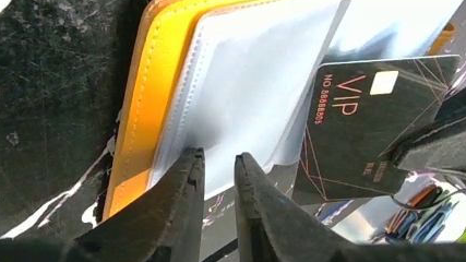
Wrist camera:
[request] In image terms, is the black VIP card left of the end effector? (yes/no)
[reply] no
